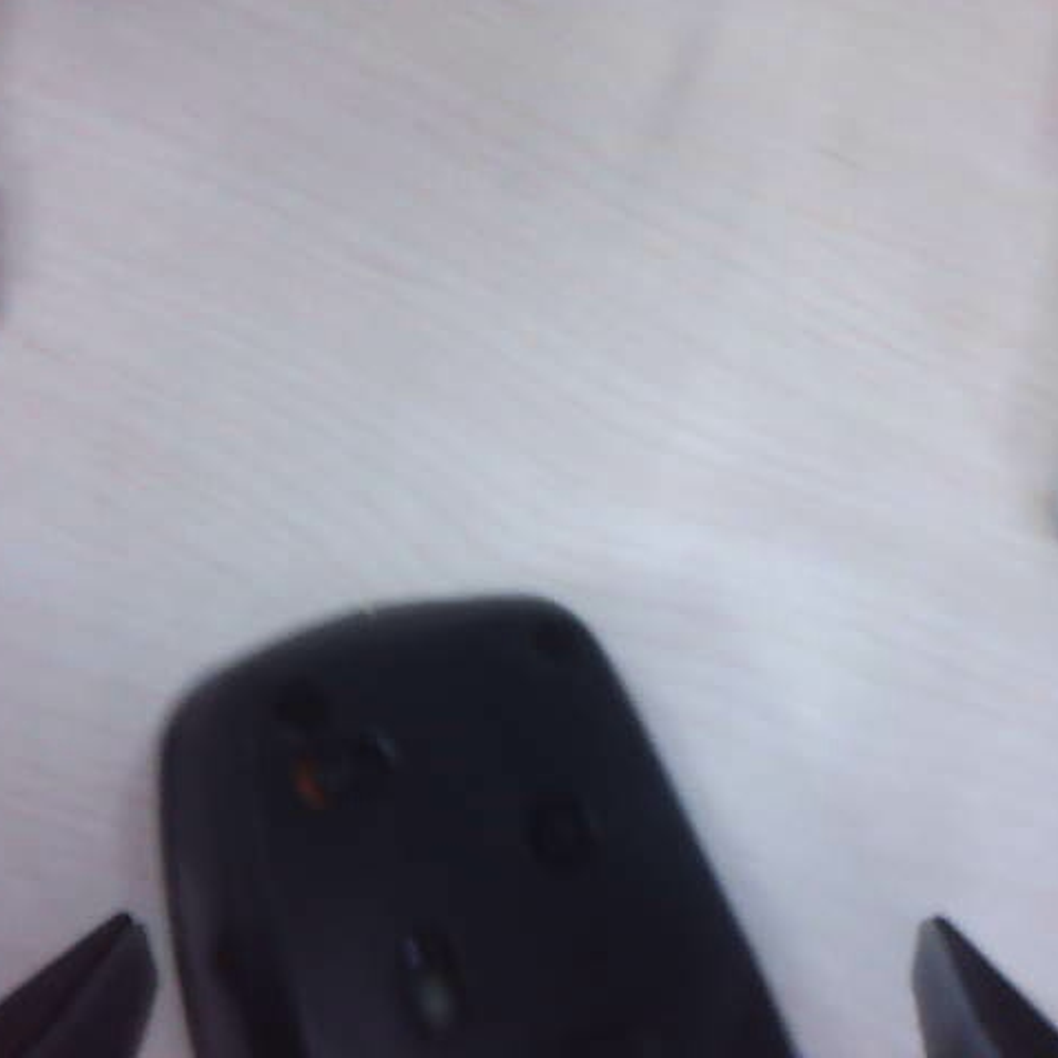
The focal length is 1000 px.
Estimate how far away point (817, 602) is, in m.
0.157
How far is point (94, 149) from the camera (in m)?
0.153
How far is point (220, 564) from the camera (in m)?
0.142
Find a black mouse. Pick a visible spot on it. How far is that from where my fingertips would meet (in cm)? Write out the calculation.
Where the fingertips would meet: pixel (528, 932), depth ≈ 9.5 cm
Black mouse: pixel (433, 852), depth ≈ 10.8 cm
Forward = object depth - fingertip depth = 10.8 - 9.5 = 1.3 cm
Right of the fingertips ≈ -1.1 cm
Down from the fingertips ≈ -0.3 cm
Total distance = sqrt(forward^2 + right^2 + down^2) = sqrt(1.3^2 + (-1.1)^2 + (-0.3)^2) = 1.7 cm
